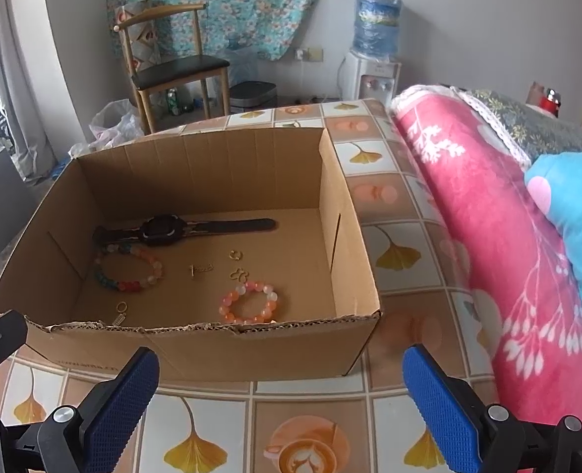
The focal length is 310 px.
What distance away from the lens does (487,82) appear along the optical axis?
1.60 meters

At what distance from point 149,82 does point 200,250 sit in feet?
3.49

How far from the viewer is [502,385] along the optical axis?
0.23 metres

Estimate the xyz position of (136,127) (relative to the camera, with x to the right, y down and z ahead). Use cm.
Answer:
(-75.5, -55.8, 131.0)

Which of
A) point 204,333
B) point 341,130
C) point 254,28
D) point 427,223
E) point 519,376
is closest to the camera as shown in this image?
point 204,333

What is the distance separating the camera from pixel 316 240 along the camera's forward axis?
13.37 inches

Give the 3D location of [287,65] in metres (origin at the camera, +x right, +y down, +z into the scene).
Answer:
(-0.012, -1.042, 1.645)

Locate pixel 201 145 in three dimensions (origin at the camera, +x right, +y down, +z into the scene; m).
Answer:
(-0.094, -0.099, 0.306)

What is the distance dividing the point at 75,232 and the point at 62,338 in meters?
0.17

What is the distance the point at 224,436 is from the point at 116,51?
2.06 m

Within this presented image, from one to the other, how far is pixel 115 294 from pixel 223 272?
124 mm

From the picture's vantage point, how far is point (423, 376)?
0.09 m

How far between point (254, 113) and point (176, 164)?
329mm

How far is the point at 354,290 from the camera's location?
20.9 cm

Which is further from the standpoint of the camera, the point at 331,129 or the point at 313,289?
the point at 331,129

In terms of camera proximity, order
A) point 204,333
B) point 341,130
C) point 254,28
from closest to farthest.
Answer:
point 204,333 → point 341,130 → point 254,28

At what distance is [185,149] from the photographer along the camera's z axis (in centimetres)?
30.7

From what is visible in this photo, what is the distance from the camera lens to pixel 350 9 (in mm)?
1382

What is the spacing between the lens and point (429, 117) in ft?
1.72

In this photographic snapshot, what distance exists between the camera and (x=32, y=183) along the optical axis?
1.28m

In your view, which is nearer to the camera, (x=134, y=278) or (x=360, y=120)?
(x=134, y=278)

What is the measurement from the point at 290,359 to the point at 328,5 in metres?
1.85

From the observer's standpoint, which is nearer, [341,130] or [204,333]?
[204,333]
